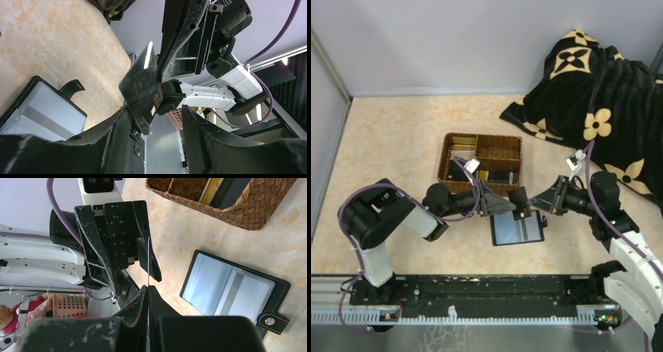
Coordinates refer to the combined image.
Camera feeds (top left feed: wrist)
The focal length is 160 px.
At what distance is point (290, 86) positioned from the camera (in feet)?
11.951

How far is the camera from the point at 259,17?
622mm

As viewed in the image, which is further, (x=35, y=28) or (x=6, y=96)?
(x=35, y=28)

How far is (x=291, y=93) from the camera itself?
3.699 meters

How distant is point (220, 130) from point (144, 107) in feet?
0.262

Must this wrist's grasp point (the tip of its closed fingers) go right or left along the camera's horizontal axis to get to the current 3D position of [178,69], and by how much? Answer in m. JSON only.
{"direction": "right", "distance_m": 0.028}

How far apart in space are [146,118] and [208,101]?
0.341 meters

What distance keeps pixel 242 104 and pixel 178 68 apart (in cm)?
36.7

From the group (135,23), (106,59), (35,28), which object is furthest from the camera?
(135,23)

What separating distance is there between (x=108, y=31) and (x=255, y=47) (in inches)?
25.13

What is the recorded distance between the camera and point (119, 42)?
0.578 m

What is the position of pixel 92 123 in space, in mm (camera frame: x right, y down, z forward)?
(-119, 67, 290)

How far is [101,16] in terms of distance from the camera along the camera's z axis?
516 mm

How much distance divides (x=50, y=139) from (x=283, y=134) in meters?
5.286

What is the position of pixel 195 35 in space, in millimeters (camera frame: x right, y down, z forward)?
(53, -69, 210)

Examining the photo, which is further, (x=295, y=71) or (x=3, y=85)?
(x=295, y=71)

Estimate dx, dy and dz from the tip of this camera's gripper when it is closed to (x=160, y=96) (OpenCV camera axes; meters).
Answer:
(0.005, -0.009, 0.032)

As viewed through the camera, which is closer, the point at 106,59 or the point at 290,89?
the point at 106,59

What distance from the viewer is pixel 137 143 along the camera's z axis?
0.413m

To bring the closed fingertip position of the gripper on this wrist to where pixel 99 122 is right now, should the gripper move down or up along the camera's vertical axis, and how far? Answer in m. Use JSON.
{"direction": "down", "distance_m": 0.050}

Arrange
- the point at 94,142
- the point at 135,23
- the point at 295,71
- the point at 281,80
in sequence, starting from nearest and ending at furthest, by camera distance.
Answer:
the point at 94,142 → the point at 135,23 → the point at 281,80 → the point at 295,71

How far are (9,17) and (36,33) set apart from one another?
35mm

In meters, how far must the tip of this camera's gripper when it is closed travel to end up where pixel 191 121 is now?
0.051

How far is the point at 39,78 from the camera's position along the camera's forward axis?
8.44 inches

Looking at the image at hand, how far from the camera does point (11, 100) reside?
0.178 m

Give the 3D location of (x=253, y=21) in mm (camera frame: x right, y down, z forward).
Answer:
(395, -266, 629)

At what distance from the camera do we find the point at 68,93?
0.253 m
